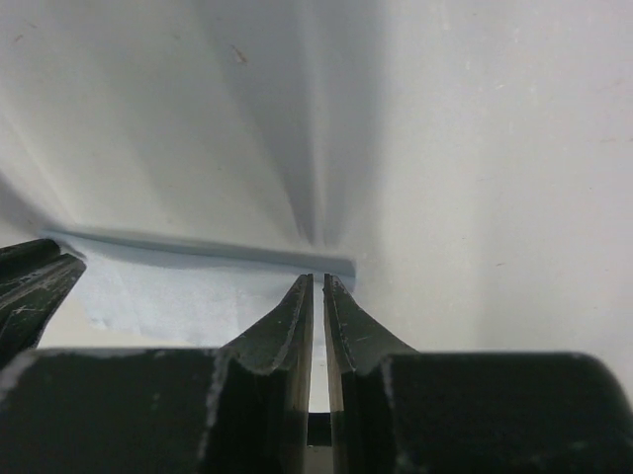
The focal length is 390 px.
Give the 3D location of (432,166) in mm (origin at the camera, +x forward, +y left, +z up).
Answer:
(129, -37, 25)

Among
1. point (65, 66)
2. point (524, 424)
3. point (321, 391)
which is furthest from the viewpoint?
point (321, 391)

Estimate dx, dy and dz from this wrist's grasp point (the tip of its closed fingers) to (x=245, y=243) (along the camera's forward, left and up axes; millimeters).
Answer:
(13, 30, 15)

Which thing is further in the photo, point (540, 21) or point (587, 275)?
point (587, 275)

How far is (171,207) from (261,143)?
50 mm

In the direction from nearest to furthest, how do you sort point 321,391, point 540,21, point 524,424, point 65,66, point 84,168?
point 524,424 < point 540,21 < point 65,66 < point 84,168 < point 321,391

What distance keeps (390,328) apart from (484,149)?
3.76 inches

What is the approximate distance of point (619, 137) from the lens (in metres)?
0.12

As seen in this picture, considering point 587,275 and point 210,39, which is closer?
point 210,39

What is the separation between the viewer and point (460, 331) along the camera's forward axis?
7.04 inches

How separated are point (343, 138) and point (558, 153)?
0.223 feet

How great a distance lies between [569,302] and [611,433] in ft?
0.50

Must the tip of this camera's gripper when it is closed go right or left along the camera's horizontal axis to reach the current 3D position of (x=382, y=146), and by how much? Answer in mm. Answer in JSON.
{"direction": "right", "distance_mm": 21}

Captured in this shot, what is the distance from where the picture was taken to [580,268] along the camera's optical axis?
0.482ft

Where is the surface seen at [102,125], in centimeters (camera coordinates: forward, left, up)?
(13.6, 7.8, 4.0)

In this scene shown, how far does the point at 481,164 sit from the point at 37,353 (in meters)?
0.13

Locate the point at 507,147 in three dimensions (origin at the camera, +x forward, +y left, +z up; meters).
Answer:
(0.122, -0.059, 0.029)

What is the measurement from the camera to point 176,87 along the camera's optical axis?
0.407 feet

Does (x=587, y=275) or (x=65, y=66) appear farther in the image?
(x=587, y=275)

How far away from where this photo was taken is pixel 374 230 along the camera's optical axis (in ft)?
0.49

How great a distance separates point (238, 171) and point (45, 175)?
82mm

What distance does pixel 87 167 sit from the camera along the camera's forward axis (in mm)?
148

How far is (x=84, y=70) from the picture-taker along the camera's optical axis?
0.12m

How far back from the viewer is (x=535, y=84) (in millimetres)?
109

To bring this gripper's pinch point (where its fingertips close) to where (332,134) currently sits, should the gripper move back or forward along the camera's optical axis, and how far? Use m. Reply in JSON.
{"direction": "back", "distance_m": 0.022}

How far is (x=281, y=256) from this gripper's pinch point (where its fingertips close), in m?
0.02

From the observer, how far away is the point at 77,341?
229 millimetres
